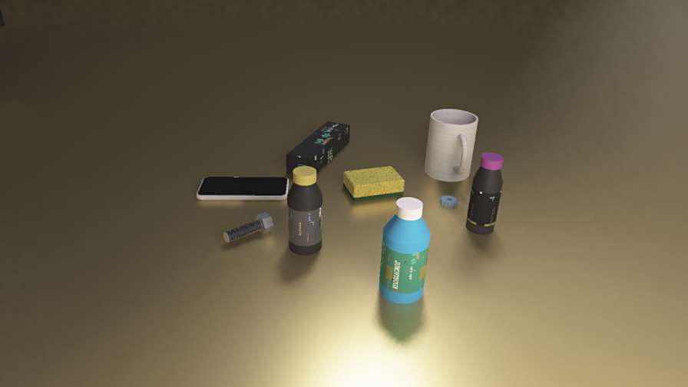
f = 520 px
Question: At what distance from the camera does the gear near 448,201 appear?
Answer: 82.9cm

Question: What's the spatial distance between the mug near 450,144 and the gear near 448,201?
Answer: 10.7cm

Question: Tell me how far into the scene the spot at 636,371 sits, measured from the camera.
Answer: 53.6cm

Question: Which of the spot at 232,239 and the mug near 450,144 is at the greater distance from the camera?
Answer: The mug near 450,144

Question: Say which is more distant from the camera: the spot at 441,197 or the spot at 409,215.
Answer: The spot at 441,197

Question: does the bottle near 405,253 sit closer to the lens than the spot at 455,111 does
Answer: Yes

Question: Give the depth of the spot at 108,326 relative to the camera.
Answer: 57.2cm

